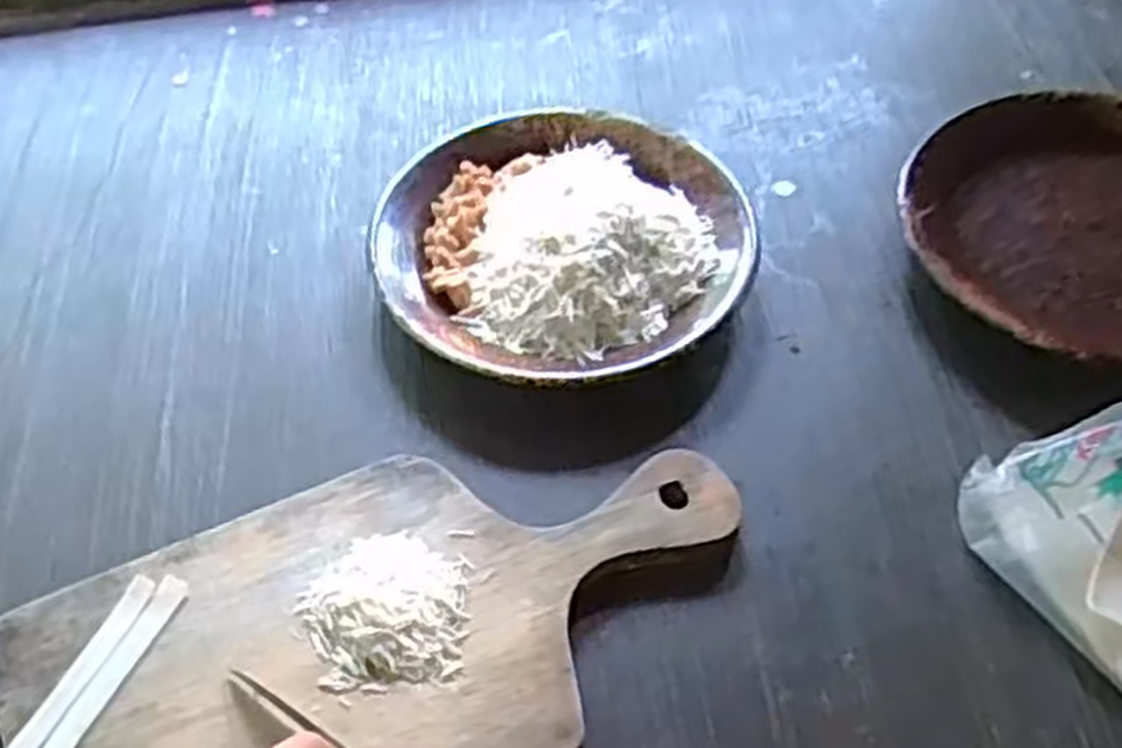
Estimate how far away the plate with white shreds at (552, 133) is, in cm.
56.2
